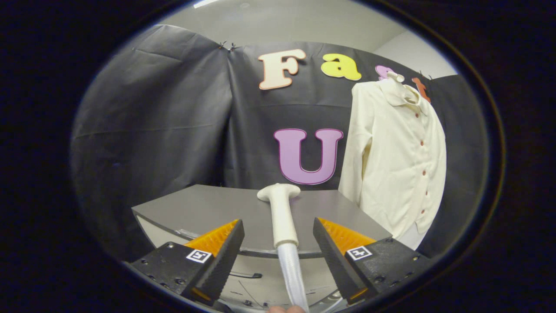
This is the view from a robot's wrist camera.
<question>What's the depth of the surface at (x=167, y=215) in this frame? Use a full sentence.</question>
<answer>The range from the camera to the surface at (x=167, y=215) is 20.0 centimeters.</answer>
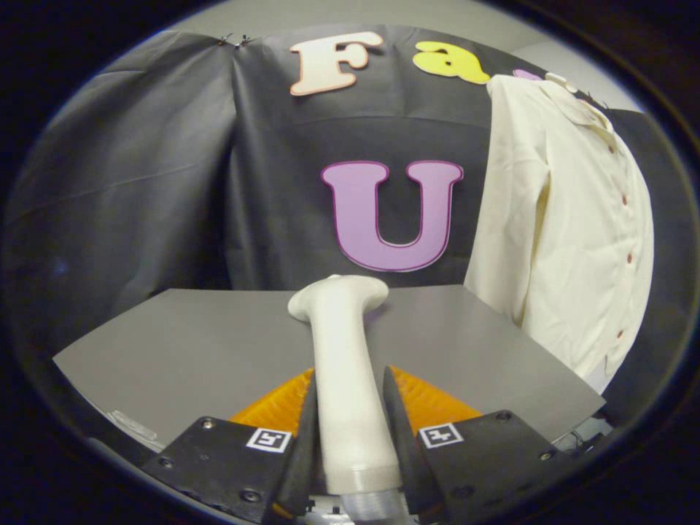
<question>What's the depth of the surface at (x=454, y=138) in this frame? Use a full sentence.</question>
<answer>The range from the camera to the surface at (x=454, y=138) is 44.3 centimeters.</answer>
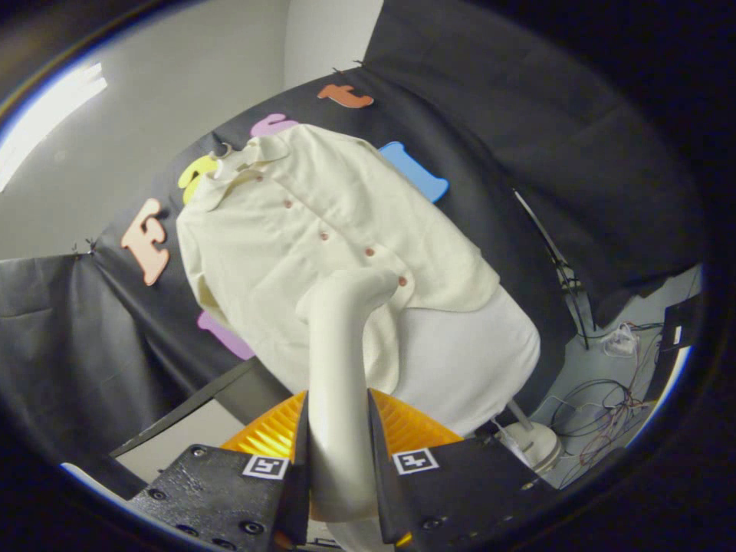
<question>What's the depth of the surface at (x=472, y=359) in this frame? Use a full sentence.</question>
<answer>The range from the camera to the surface at (x=472, y=359) is 35.2 centimeters.</answer>
